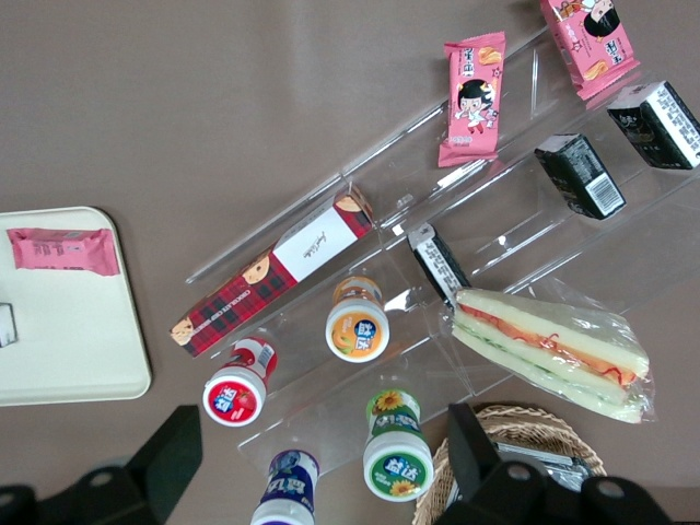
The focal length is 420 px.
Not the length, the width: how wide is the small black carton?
2.9 cm
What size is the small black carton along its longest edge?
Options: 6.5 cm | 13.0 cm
6.5 cm
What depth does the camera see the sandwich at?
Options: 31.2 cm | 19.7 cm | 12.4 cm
31.2 cm
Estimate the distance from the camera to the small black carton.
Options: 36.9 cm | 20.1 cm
36.9 cm
